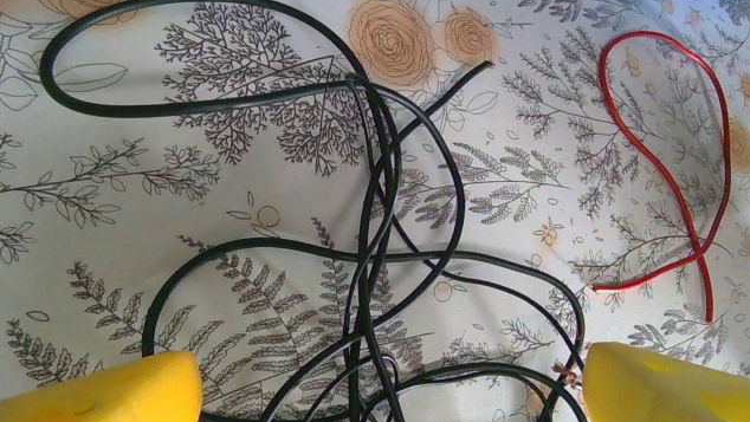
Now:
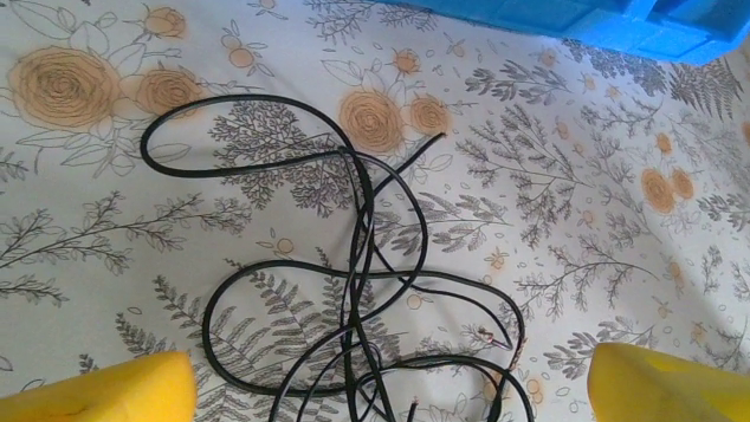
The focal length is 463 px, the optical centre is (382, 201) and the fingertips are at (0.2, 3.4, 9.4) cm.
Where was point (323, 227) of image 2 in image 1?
[322, 189]
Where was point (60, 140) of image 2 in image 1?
out of view
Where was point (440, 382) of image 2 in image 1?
[473, 396]
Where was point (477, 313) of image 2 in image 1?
[522, 306]
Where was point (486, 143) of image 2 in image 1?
[541, 78]
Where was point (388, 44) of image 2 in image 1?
out of view
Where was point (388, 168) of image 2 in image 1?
[414, 108]
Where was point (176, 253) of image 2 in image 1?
[105, 229]
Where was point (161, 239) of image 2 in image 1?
[80, 208]
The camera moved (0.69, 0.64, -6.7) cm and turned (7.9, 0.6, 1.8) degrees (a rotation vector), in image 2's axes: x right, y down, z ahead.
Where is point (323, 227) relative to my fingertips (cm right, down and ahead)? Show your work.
Match in image 1: (322, 189)
Lens distortion: small
Corrected for the turn = (322, 189) rotated by (-7.9, -0.6, -1.8) degrees = (317, 255)
Parallax in y = 255 - 227 = 28 px
Pixels from centre = 255 - 201 = 54 px
Depth = (focal length * move down - pixels from centre * move ahead) / parallax = (463 * 0.64 - 54 * (-6.7)) / 28 = (296.32 - (-361.8)) / 28 = 658.12 / 28 = 23.5 cm
Right of the camera = (x - centre x) * depth / focal length = (323 - 382) * 23.5 / 463 = -3.0 cm
Down from the camera = (y - centre y) * depth / focal length = (227 - 201) * 23.5 / 463 = 1.3 cm
Offset = (right, down, depth) - fingertips = (-3.0, 1.3, 23.5) - (0.2, 3.4, 9.4) = (-3.2, -2.1, 14.1) cm
Between the fingers? no
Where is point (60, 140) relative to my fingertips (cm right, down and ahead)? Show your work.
Match in image 1: out of view, so can't triangulate
Depth by eye: about 19.0 cm
Right of the camera: about -13.4 cm
Down from the camera: about -2.6 cm
Offset = (right, down, depth) - fingertips = (-13.4, -2.6, 19.0) - (0.2, 3.4, 9.4) = (-13.6, -6.0, 9.6) cm
Between the fingers? no
